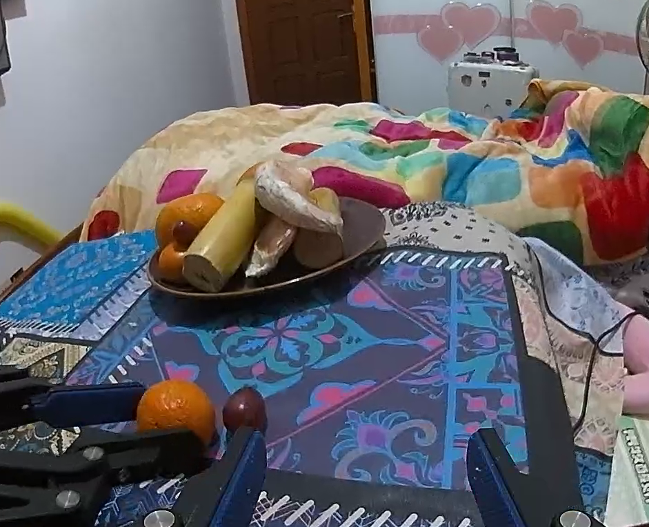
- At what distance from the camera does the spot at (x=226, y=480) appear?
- Estimated at 8.5 cm.
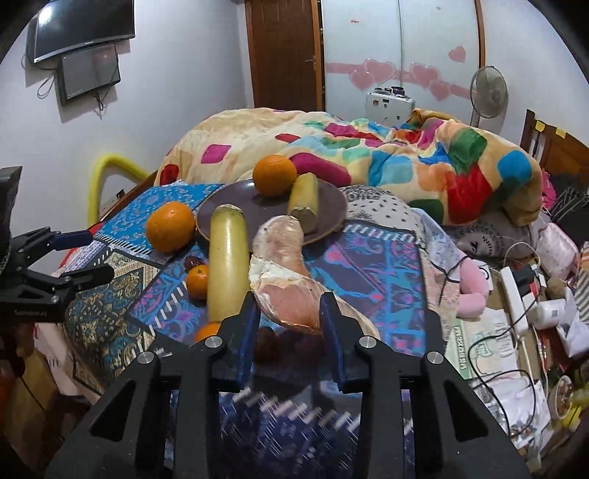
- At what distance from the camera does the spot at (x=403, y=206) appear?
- Estimated at 30.4 cm.
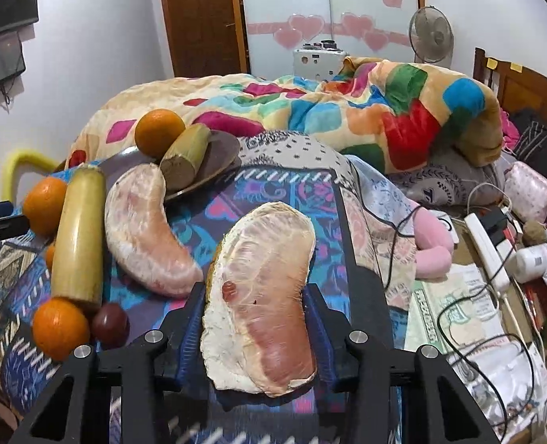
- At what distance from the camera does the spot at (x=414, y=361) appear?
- Estimated at 6.3 cm.
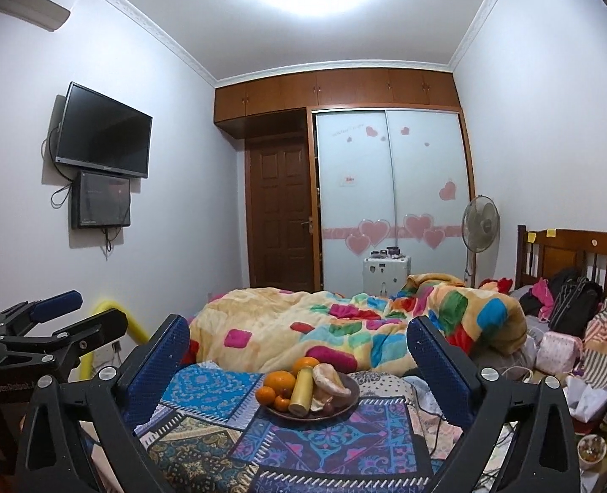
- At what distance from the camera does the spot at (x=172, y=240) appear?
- Estimated at 185.2 cm.
